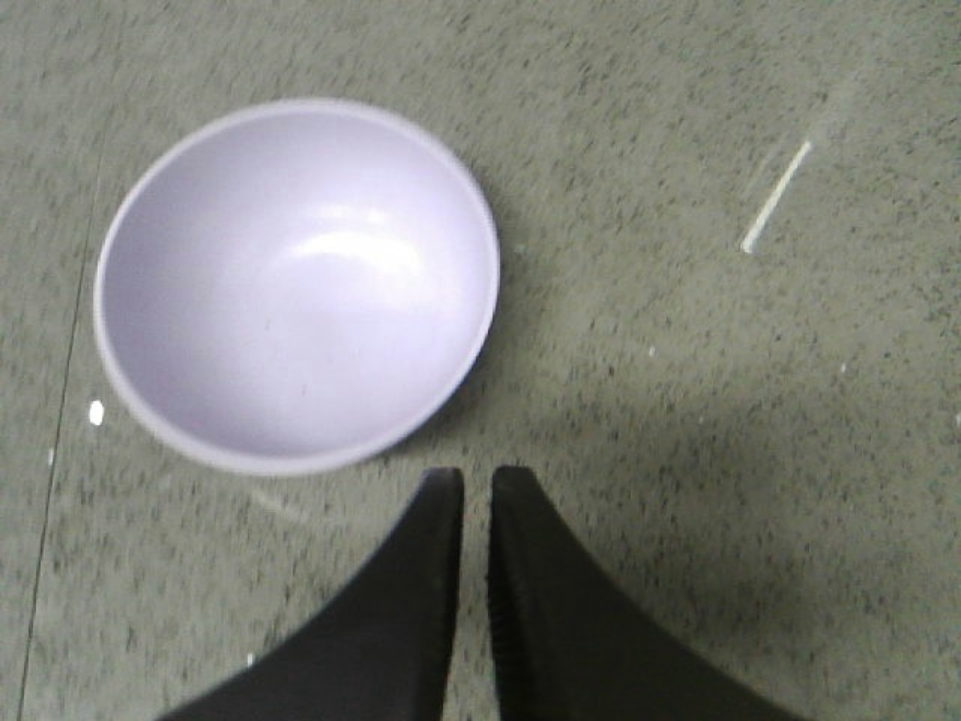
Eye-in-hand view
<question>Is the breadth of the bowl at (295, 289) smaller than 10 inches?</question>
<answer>yes</answer>
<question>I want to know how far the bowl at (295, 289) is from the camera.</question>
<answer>11.8 inches</answer>
